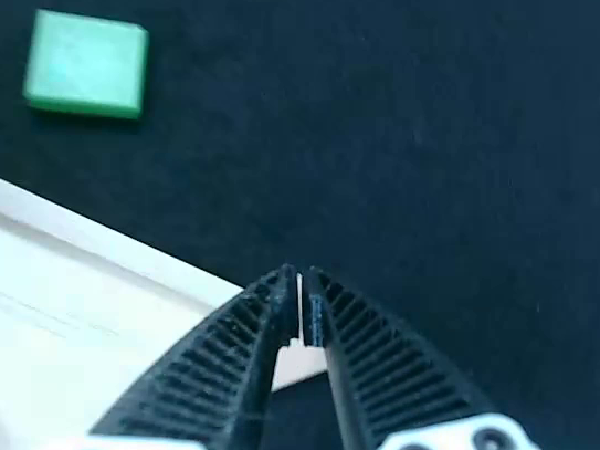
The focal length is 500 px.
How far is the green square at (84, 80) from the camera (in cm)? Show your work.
Physical span ≈ 3.7 cm
Endpoints: (79, 115), (95, 18)
Span in the image = √((95 − 79)² + (115 − 18)²) = 98 px
Depth = focal length × physical span ÷ span in the image = 500 × 3.7 ÷ 98 = 18.9 cm
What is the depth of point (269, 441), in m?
0.173
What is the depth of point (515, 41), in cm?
26.3
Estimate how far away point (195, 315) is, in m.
0.175
